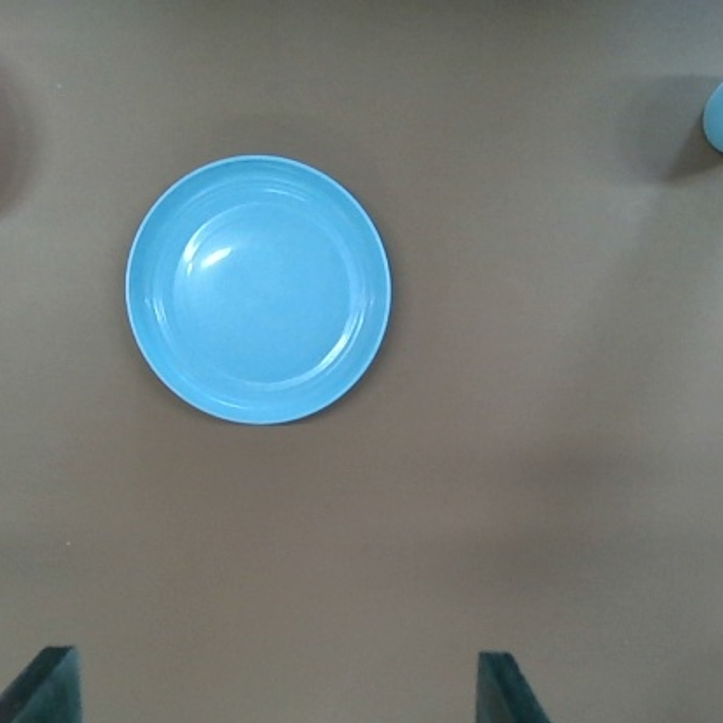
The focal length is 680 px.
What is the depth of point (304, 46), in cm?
50.3
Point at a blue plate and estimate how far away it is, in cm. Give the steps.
Position in the image: (257, 266)
Opposite edges: (258, 158), (258, 423)
Size in pixels = 423 − 158 = 265 px
Physical size ≈ 20.0 cm
Distance from the camera = focal length × physical size / size in pixels = 680 × 20.0 / 265 = 51.3 cm
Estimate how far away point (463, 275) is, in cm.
53.0
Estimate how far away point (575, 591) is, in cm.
57.0
